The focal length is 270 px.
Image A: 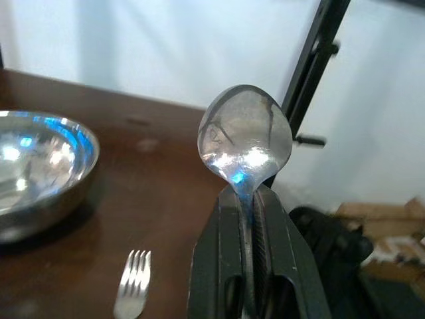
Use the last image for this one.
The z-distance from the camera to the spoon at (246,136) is 11.4 centimetres.
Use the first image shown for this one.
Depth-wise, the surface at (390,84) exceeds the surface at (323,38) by 23.7 centimetres.
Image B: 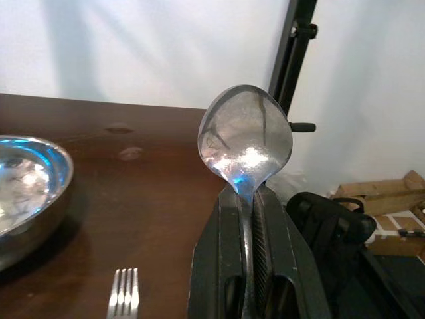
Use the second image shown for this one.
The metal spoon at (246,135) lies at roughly 11.7 centimetres from the camera.
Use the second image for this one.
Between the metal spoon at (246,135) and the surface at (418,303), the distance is 113.2 centimetres.
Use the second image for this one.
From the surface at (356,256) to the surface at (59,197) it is 90.2 centimetres.
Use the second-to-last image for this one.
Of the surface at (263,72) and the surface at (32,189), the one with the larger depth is the surface at (263,72).
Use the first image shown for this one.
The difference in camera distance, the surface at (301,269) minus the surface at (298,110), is -65.4 centimetres.
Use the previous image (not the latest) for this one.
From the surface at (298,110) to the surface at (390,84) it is 36.9 centimetres.
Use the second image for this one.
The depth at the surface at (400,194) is 100.7 centimetres.
